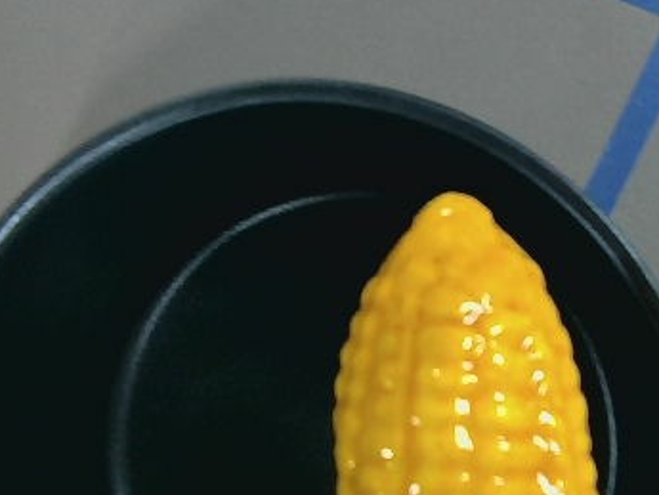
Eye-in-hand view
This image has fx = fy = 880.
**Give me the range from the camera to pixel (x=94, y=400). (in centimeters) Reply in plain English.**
The depth is 25.6 cm.

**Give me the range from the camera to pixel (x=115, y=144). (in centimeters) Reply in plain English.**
The depth is 19.6 cm.

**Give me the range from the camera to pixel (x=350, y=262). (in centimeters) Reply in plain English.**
The depth is 25.4 cm.

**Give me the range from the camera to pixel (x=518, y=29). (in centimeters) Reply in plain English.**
The depth is 26.6 cm.

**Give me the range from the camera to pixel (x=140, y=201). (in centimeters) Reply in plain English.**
The depth is 22.8 cm.

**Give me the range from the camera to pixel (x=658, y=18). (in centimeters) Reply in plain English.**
The depth is 25.8 cm.

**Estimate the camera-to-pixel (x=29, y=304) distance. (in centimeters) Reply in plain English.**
About 22.3 cm.

